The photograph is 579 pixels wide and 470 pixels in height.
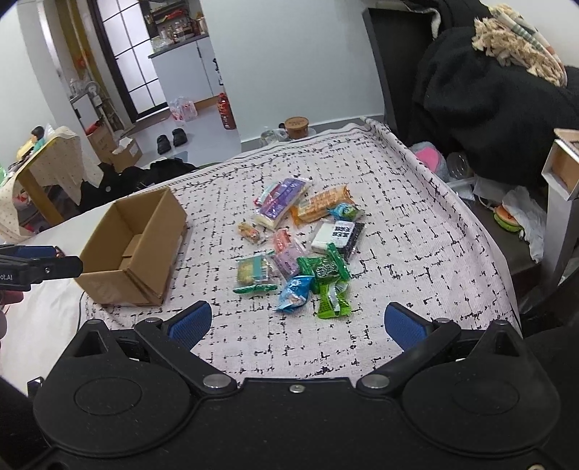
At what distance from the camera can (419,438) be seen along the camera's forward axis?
0.04 meters

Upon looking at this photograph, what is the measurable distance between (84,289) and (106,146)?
191.1 cm

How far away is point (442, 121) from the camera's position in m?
0.39

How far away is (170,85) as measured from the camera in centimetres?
213.7

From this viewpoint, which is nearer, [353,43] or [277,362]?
[277,362]

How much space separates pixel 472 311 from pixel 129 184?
174.0 centimetres

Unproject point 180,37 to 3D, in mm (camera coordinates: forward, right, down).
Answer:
(1853, -1106, -1914)

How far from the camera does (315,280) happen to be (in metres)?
0.35

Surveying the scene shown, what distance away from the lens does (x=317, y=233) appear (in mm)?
435

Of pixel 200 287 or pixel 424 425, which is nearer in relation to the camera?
pixel 424 425

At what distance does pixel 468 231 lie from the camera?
1.054ft

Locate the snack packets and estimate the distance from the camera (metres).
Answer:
(286, 263), 0.373 metres

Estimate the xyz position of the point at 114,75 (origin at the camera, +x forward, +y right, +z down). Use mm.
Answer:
(2189, -2140, -1917)

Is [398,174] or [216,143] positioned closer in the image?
[398,174]

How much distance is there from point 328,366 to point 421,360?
0.25 meters

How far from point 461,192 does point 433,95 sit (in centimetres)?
19.1

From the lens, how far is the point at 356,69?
129.3 cm

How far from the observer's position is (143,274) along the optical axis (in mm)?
346
